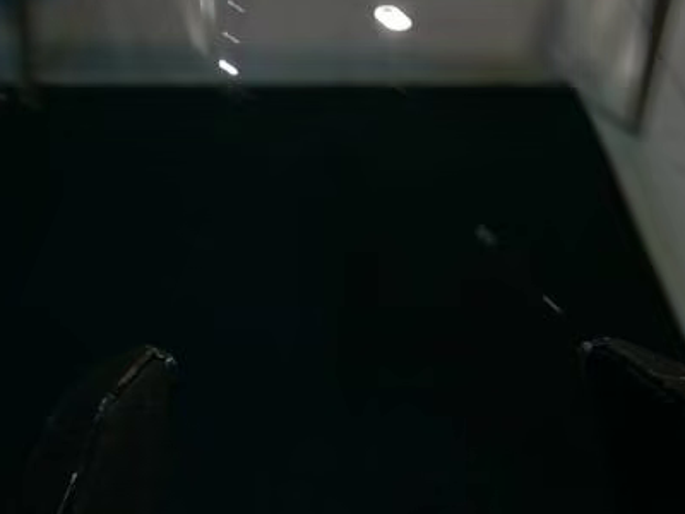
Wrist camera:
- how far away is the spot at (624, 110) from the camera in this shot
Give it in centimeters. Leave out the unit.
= 125.2
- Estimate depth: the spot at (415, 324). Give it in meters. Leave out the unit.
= 0.937
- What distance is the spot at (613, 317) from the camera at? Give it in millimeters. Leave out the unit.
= 957
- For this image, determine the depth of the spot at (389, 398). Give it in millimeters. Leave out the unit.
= 869
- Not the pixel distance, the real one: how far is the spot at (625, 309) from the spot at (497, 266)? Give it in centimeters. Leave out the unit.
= 18.1
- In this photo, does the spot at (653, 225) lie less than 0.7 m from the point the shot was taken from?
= No.
